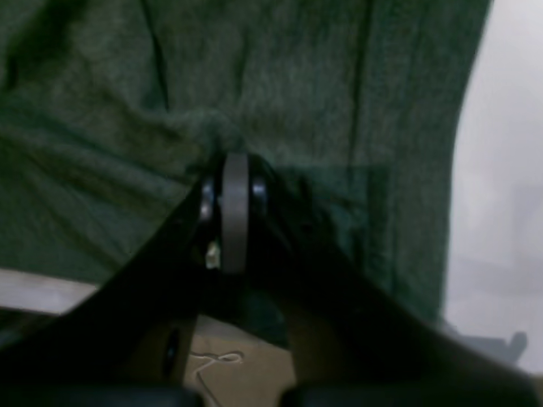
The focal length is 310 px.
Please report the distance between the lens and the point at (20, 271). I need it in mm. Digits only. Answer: 138
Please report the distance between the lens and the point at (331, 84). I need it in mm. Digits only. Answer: 102
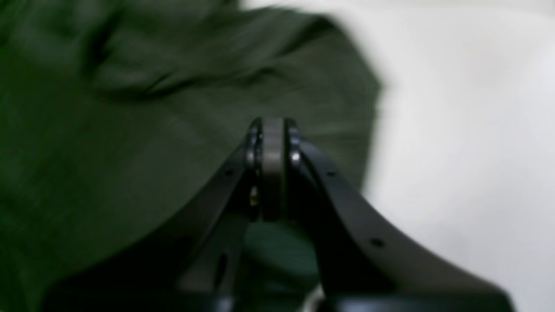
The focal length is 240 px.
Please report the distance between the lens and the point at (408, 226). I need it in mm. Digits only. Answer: 194
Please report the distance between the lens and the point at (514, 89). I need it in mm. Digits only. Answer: 199
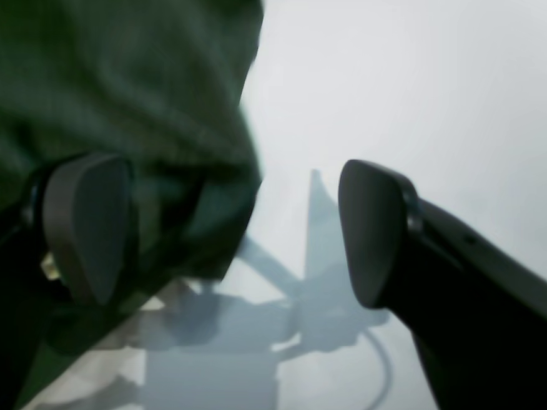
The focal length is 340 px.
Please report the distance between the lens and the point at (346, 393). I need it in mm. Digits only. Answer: 202
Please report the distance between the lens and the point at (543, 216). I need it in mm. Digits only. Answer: 196
